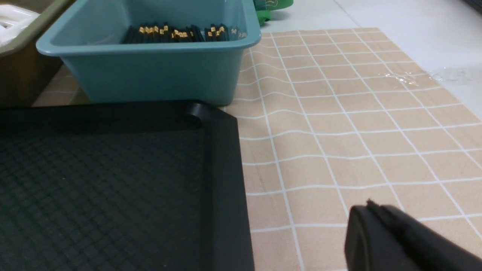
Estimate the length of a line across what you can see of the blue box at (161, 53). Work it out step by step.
True size ≈ 20.0 cm
Edge pixels: (40, 53), (243, 53)
Size in the image = 243 - 40 = 203 px
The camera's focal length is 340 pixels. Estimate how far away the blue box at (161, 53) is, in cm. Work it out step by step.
Distance = focal length · true size / size in the image = 340 · 20.0 / 203 = 33.5 cm
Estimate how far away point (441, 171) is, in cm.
33.0
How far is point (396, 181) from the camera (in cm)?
31.9
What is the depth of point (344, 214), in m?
0.288
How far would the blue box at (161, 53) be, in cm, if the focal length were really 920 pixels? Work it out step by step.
Distance = focal length · true size / size in the image = 920 · 20.0 / 203 = 90.6 cm
